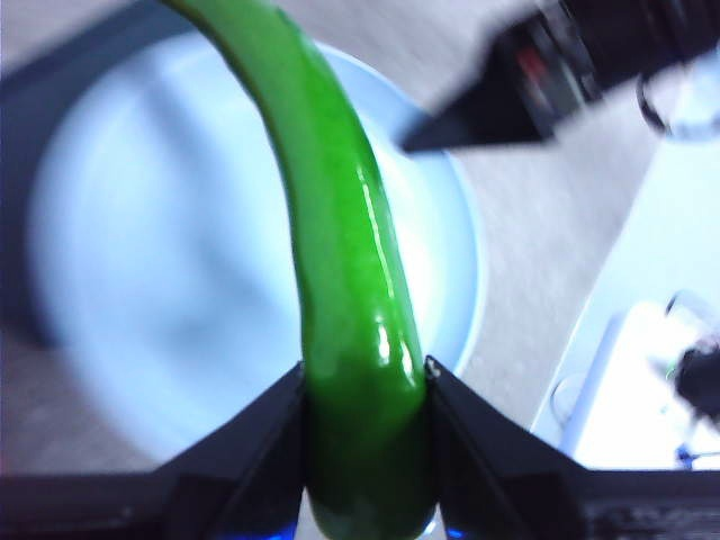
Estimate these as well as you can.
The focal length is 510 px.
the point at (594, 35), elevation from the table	0.195 m
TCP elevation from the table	0.207 m
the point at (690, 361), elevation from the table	0.020 m
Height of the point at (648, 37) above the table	0.206 m
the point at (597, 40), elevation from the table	0.194 m
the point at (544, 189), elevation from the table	0.000 m
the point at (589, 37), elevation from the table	0.193 m
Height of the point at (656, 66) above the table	0.199 m
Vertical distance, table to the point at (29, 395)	0.000 m
